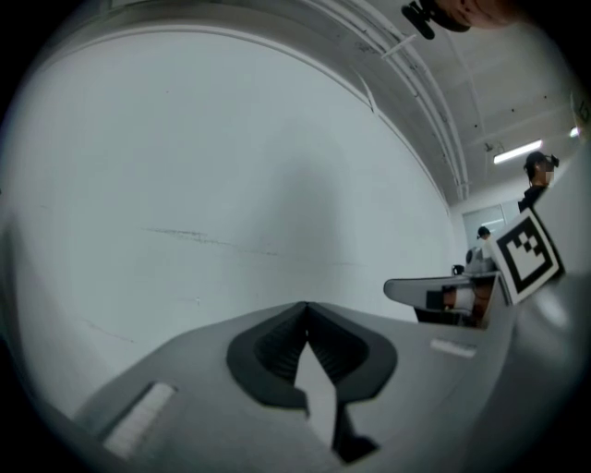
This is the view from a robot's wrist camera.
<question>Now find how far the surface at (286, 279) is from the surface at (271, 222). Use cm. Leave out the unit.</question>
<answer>10.6</answer>
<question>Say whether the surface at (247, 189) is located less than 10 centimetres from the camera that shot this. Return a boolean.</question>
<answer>false</answer>
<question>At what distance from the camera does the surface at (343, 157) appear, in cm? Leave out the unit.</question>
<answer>38.4</answer>
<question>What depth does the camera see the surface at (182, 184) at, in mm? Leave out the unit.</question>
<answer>174</answer>
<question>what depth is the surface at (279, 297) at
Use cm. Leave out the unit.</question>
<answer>22.7</answer>
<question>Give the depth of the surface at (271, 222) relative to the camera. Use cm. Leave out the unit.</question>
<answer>24.2</answer>
